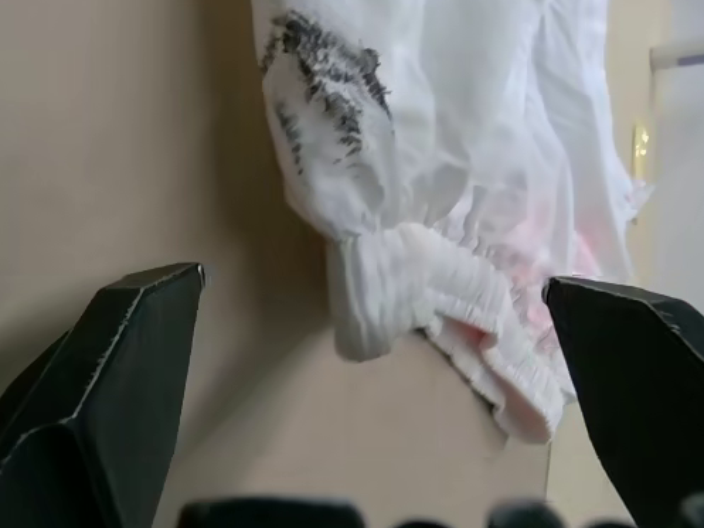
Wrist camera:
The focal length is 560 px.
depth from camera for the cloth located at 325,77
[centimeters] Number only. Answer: 9.6
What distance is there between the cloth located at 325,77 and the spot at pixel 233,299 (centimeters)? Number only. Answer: 4.9
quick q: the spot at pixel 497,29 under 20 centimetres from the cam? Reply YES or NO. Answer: YES
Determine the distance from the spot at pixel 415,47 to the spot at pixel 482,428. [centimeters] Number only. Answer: 16.7
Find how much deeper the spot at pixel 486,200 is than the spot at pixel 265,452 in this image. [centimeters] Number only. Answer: 6.2
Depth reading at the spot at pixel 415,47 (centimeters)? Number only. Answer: 12.8
